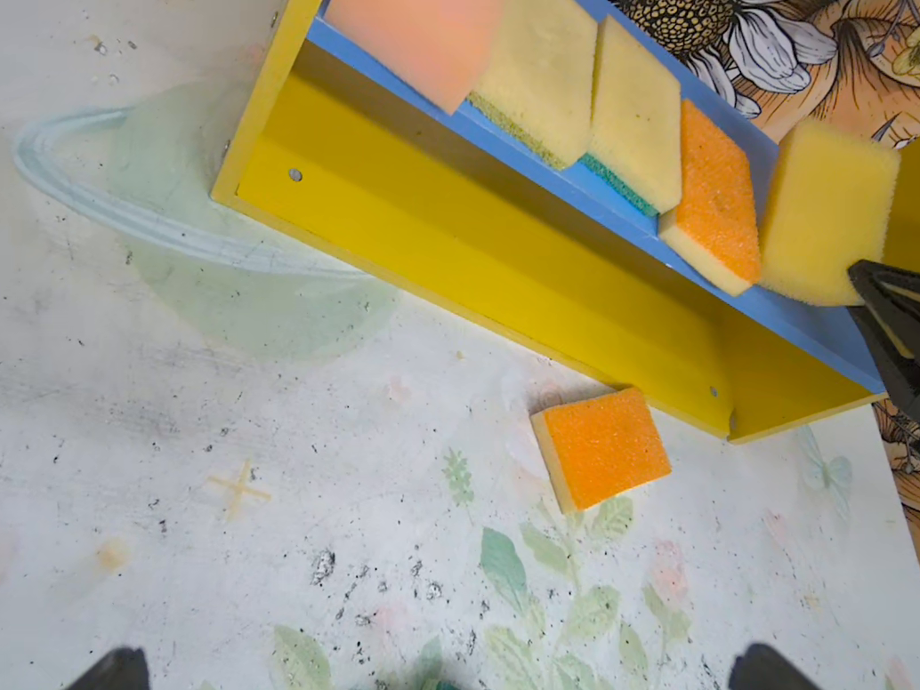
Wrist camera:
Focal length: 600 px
Input: Would the centre of the photo get closer to the yellow foam sponge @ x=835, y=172 if the yellow foam sponge were nudged slightly leftward?
(A) no
(B) yes
Output: (B)
Input: If this photo were flipped horizontally, which side would the yellow foam sponge be on, left or right?
(A) right
(B) left
Output: (B)
